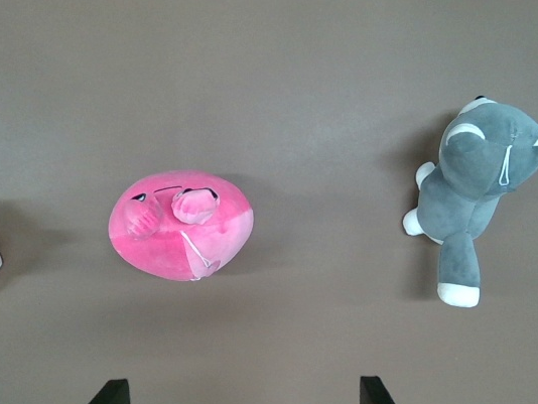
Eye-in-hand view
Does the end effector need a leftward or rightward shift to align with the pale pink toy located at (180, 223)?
left
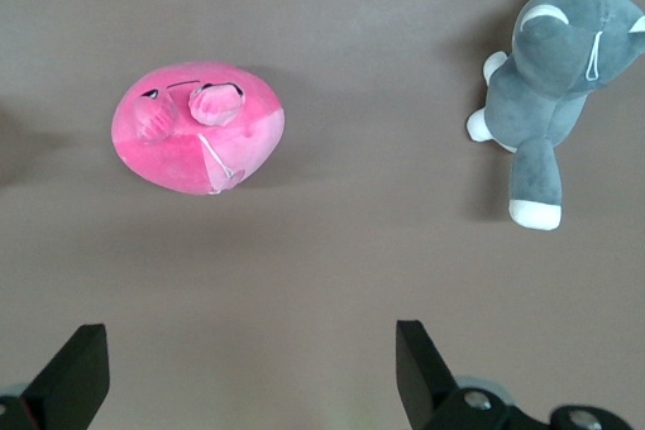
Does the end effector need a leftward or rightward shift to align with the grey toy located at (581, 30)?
right
